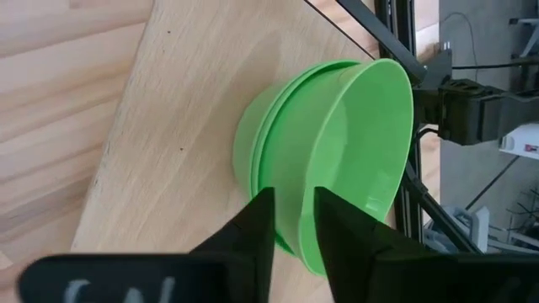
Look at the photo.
What is the distance that the fingertips are from the green bowl located at (338, 146), in centimeters? Digits only.
Answer:
10.6
